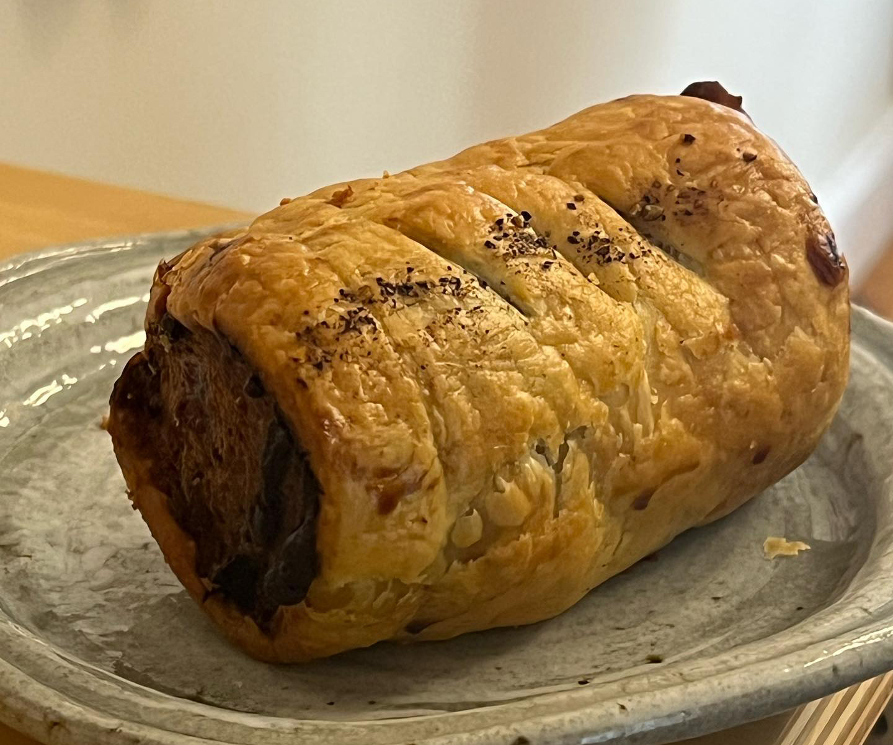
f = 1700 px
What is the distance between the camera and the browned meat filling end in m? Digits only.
0.239
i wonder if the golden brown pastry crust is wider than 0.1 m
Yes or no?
No
